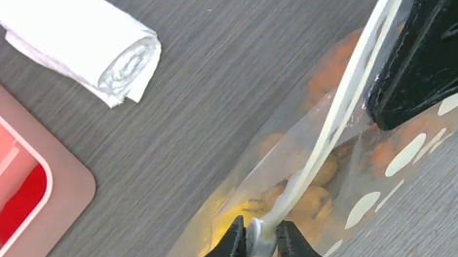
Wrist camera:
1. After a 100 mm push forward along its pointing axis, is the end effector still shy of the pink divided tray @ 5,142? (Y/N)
Y.
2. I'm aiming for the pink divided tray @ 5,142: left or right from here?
Left.
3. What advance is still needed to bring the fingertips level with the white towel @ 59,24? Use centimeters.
26.2 cm.
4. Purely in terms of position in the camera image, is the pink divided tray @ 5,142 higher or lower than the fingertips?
Higher.
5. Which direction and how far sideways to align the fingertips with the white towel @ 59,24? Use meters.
Left: 0.198 m.
